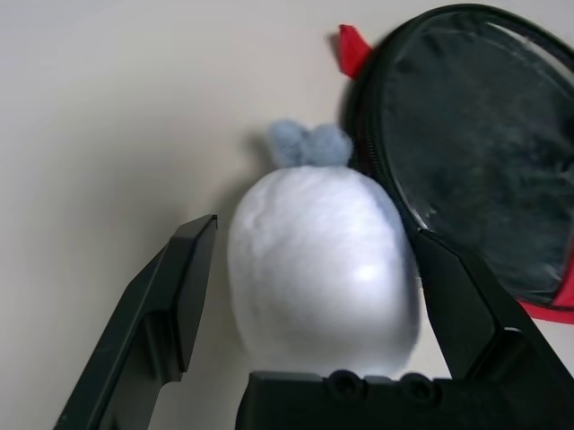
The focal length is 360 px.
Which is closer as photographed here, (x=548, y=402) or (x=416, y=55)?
(x=548, y=402)

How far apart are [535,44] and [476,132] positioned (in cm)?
8.8

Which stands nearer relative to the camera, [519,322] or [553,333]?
[519,322]

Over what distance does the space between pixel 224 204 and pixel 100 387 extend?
124 mm

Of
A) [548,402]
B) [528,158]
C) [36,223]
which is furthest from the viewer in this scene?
[528,158]

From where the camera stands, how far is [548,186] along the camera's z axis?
0.22 metres

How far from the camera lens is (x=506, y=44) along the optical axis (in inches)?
9.34

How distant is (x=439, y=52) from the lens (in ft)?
0.73

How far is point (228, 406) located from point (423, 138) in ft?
0.57

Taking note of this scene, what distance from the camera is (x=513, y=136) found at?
22.2cm

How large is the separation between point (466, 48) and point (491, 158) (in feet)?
0.25

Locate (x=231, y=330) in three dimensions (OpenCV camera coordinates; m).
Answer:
(-0.026, 0.054, 0.169)

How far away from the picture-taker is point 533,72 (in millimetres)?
238

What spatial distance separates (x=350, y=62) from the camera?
0.21 m

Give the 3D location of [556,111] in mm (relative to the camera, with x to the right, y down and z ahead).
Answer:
(179, -70, 234)

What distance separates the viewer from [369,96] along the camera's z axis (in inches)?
7.85

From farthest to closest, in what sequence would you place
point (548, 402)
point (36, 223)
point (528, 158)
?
point (528, 158) → point (36, 223) → point (548, 402)

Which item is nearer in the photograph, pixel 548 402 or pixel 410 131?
pixel 548 402

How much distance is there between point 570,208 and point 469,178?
7.1 centimetres

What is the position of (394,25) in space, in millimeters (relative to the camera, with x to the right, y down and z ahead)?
(70, -126, 231)

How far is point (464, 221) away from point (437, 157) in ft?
0.13

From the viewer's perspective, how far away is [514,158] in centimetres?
21.8

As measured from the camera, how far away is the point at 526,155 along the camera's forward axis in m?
0.22
